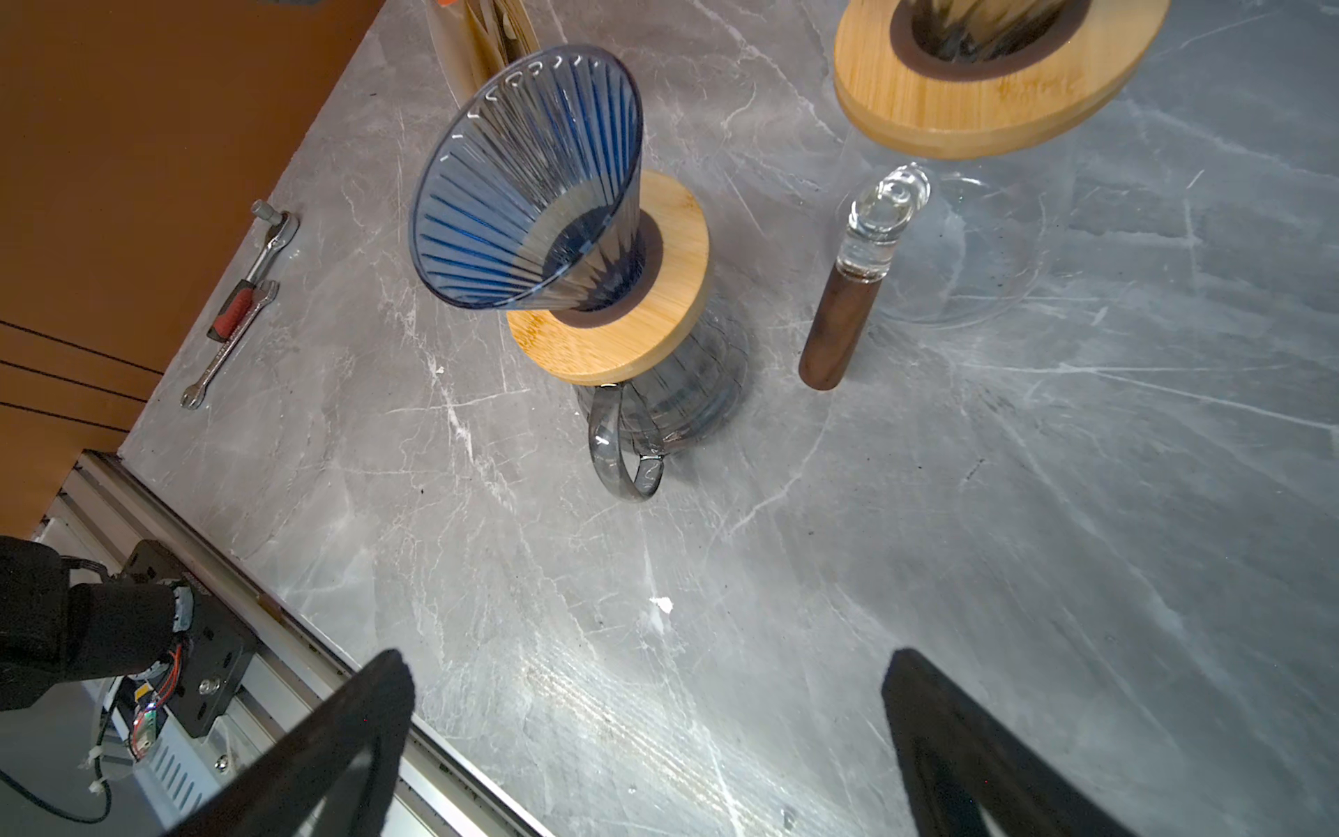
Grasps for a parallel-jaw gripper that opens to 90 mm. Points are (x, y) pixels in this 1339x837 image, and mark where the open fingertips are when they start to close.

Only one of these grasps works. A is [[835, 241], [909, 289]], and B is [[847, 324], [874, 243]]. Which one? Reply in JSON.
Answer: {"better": "A", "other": "finger_hits_object"}

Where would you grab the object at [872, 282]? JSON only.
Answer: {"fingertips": [[818, 254], [909, 301]]}

